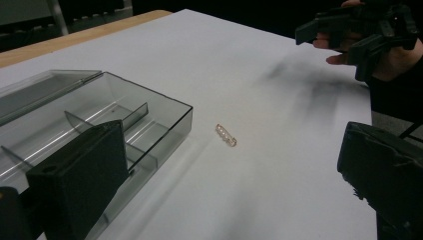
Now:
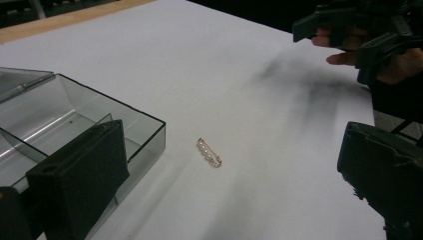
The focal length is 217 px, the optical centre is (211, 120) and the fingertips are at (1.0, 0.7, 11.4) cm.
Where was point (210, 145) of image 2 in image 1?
[227, 129]
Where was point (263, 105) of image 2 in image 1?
[271, 100]
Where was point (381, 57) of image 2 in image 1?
[368, 55]
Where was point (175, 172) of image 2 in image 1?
[198, 149]
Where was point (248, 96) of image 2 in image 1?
[258, 92]
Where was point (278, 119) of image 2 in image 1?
[284, 111]
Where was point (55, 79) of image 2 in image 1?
[103, 76]
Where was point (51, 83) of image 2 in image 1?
[99, 80]
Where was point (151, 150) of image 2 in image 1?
[177, 132]
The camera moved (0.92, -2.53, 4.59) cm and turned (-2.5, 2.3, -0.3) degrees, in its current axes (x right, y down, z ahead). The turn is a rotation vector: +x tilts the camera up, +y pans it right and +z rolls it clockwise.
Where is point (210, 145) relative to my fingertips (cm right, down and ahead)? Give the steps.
In image 1: (227, 129)
Lens distortion: small
Corrected for the turn = (227, 129) rotated by (2.5, -2.3, 0.3) degrees = (218, 120)
Parallax in y = 120 - 145 = -25 px
Pixels from centre = 120 - 120 = 0 px
Depth = (focal length · move down - pixels from centre · move ahead) / parallax = (217 · (-2.53) - 0 · 4.59) / (-25) = (-549.01 - 0) / (-25) = -549.01 / (-25) = 22.0 cm
Right of the camera = (x - centre x) · depth / focal length = (210 - 211) · 22.0 / 217 = -0.1 cm
Down from the camera = (y - centre y) · depth / focal length = (145 - 120) · 22.0 / 217 = 2.5 cm
From the fingertips = (right, down, depth) - fingertips = (-0.1, 2.5, 22.0) - (1.0, 0.7, 11.4) = (-1.1, 1.8, 10.6) cm
Is that point where the fingertips would close? no
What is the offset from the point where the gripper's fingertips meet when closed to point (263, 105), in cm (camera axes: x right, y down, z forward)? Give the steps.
In image 1: (271, 100)
Lens distortion: small
Corrected for the turn = (271, 100) rotated by (2.5, -2.3, 0.3) degrees = (262, 91)
Parallax in y = 91 - 105 = -14 px
Pixels from centre = 91 - 120 = -29 px
Depth = (focal length · move down - pixels from centre · move ahead) / parallax = (217 · (-2.53) - (-29) · 4.59) / (-14) = (-549.01 - (-133.11)) / (-14) = -415.9 / (-14) = 29.7 cm
Right of the camera = (x - centre x) · depth / focal length = (263 - 211) · 29.7 / 217 = 7.1 cm
Down from the camera = (y - centre y) · depth / focal length = (105 - 120) · 29.7 / 217 = -2.1 cm
From the fingertips = (right, down, depth) - fingertips = (7.1, -2.1, 29.7) - (1.0, 0.7, 11.4) = (6.1, -2.8, 18.3) cm
Is that point where the fingertips would close? no
